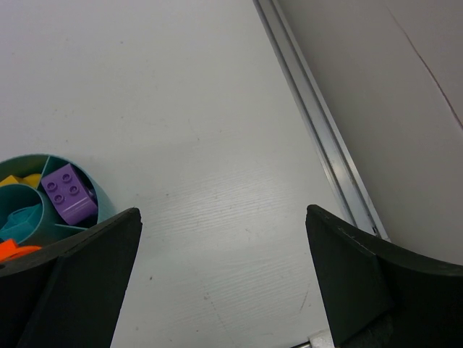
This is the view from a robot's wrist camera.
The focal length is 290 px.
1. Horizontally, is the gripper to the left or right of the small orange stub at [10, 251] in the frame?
right
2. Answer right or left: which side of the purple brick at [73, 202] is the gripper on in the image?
right
